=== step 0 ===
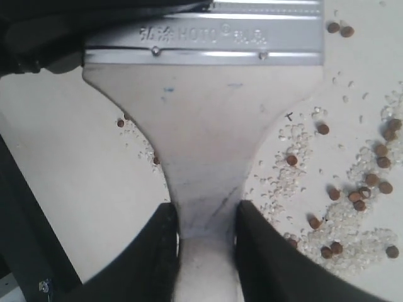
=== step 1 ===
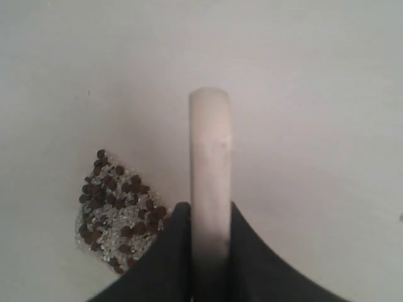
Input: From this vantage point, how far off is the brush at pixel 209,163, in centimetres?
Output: 7.0
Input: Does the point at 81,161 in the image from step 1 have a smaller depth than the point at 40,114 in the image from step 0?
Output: yes
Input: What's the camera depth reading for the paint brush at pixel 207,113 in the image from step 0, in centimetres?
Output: 9.8
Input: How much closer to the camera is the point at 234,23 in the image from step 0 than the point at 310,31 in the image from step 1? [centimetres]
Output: 7.6
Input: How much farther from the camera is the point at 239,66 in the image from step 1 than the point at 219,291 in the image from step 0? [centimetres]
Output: 8.6
